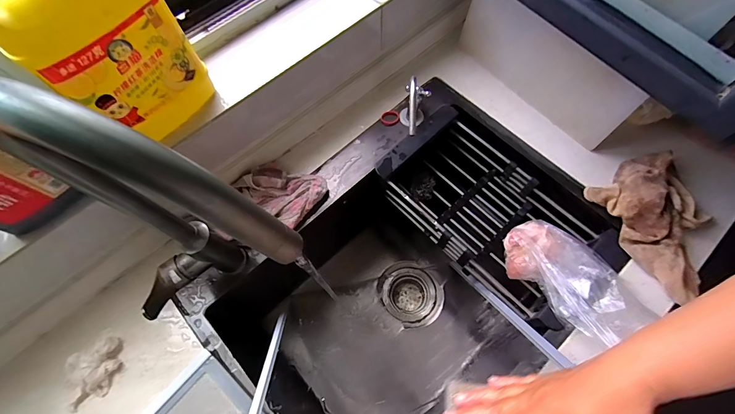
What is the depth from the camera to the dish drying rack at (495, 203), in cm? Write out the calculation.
Edges: (427, 117), (616, 270)
Real size across the line of sight ≈ 41.7 cm
Size in pixels = √((616 - 427)² + (270 - 117)²) = 243 px
Focal length ≈ 350 px
Depth = focal length · real size / size in pixels = 350 · 41.7 / 243 = 60.1 cm
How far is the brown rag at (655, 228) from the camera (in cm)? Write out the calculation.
Edges: (616, 170), (699, 294)
Real size across the line of sight ≈ 21.4 cm
Size in pixels = √((699 - 616)² + (294 - 170)²) = 149 px
Depth = focal length · real size / size in pixels = 350 · 21.4 / 149 = 50.3 cm
